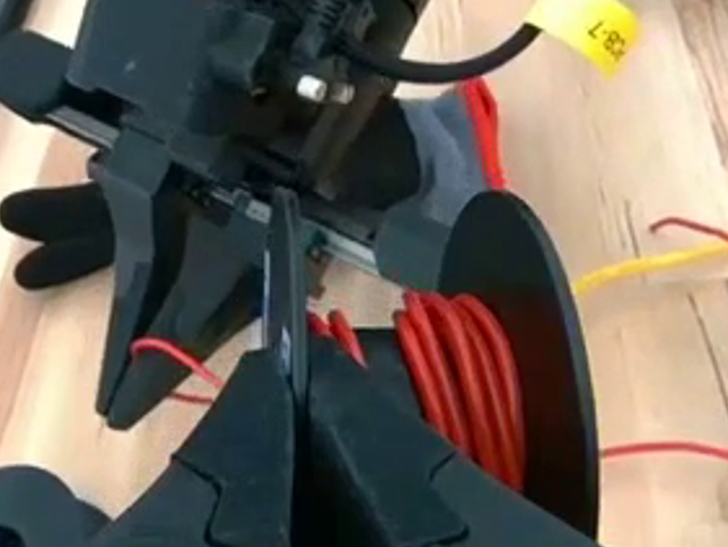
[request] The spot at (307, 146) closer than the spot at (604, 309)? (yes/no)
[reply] Yes
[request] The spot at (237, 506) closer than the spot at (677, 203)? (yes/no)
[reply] Yes
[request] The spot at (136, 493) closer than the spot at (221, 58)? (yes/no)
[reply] No
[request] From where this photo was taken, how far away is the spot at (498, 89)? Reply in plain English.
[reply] 0.377 metres.
